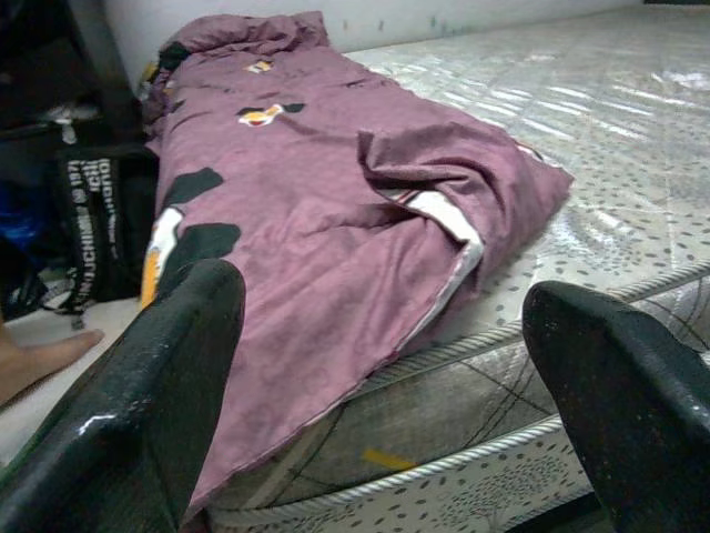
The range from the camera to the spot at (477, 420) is 30.1 cm.
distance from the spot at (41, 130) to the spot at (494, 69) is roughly 103.5 cm
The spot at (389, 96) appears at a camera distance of 80.5 cm.
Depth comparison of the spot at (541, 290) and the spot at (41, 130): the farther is the spot at (41, 130).
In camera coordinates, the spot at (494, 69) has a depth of 103.0 cm.
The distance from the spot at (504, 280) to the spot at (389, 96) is 55.1 cm.
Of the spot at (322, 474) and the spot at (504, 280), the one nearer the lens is the spot at (322, 474).
